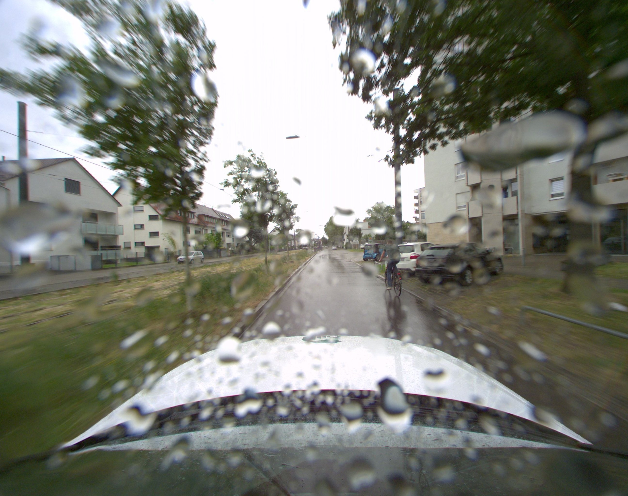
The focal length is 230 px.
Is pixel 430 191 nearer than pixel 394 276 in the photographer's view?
No

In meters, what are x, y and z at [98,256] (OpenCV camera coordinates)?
(-19.42, 0.85, 20.71)

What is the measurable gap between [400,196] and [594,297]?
11.3 meters

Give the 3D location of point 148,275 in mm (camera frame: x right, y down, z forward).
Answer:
(-10289, 1710, 14267)

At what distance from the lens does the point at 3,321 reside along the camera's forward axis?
5.50 metres

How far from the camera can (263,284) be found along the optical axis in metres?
8.21

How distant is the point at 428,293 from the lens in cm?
711

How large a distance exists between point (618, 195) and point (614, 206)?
1.03 metres

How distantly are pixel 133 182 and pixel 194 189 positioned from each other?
1.11 meters

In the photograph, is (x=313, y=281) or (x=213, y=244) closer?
(x=313, y=281)

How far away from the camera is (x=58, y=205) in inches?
876

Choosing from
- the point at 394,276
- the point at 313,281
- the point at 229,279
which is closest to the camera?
the point at 229,279

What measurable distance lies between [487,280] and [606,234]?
18480 mm

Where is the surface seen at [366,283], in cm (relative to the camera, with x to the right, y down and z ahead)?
(191, 143, 933)

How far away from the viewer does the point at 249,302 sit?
19.3 ft

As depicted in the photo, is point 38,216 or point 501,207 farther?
point 38,216

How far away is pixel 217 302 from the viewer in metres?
5.87

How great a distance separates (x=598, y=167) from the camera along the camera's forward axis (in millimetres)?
15054

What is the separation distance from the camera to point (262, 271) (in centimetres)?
1200

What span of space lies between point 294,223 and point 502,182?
16.7 metres

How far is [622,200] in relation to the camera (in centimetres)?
1377

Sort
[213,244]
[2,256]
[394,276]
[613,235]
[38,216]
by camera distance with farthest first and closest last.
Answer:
1. [213,244]
2. [38,216]
3. [2,256]
4. [613,235]
5. [394,276]

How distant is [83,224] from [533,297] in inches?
1369
